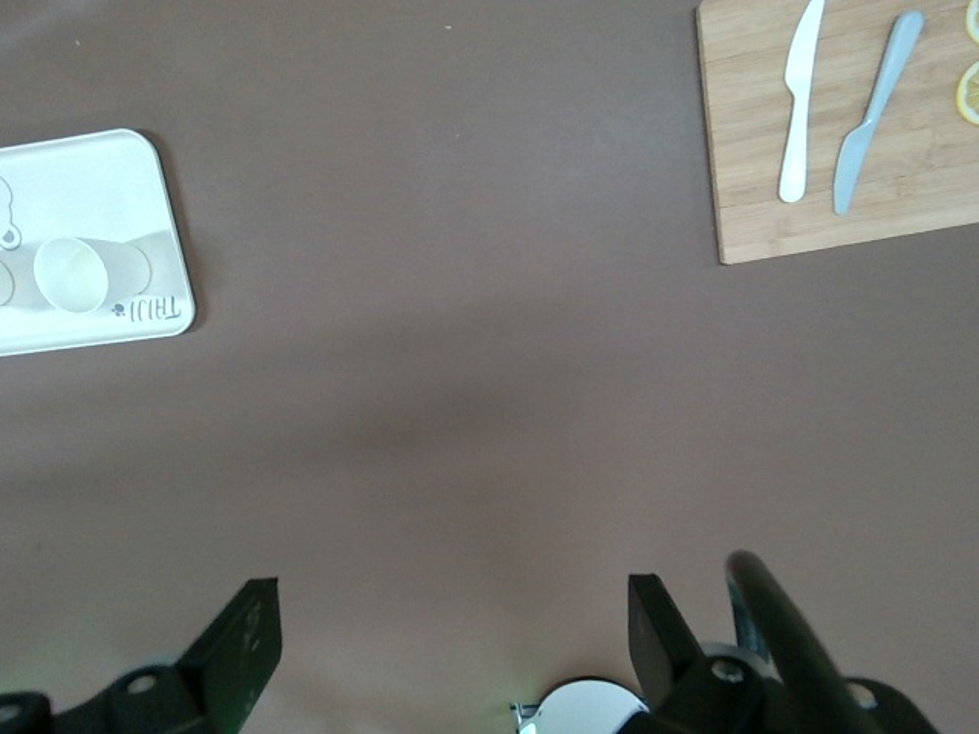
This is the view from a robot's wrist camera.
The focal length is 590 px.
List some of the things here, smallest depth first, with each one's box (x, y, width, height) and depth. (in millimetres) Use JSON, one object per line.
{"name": "light blue knife", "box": [834, 11, 90, 205], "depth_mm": 514}
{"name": "white knife", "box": [779, 0, 46, 203], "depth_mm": 530}
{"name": "wooden cutting board", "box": [698, 0, 281, 263], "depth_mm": 545}
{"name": "white cup", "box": [34, 237, 117, 76], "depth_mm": 603}
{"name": "white tray", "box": [0, 130, 194, 226], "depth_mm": 633}

